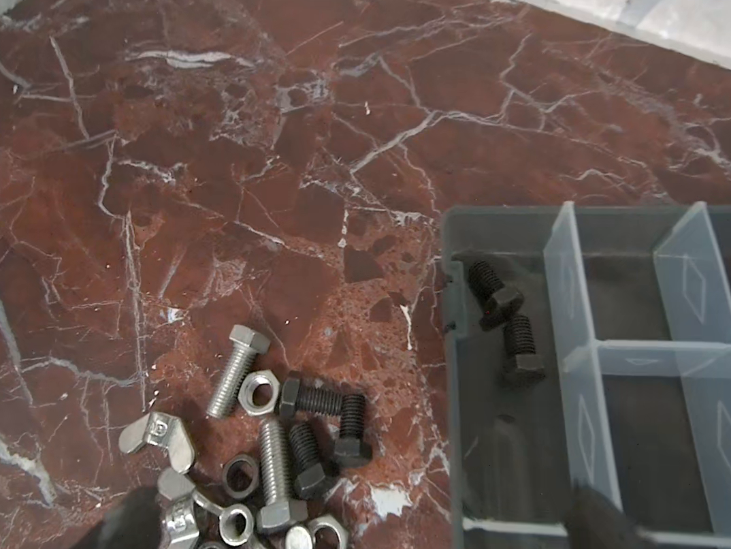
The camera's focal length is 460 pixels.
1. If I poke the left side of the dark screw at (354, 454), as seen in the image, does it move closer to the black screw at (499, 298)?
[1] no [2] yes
[2]
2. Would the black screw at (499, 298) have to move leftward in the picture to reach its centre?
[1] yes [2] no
[1]
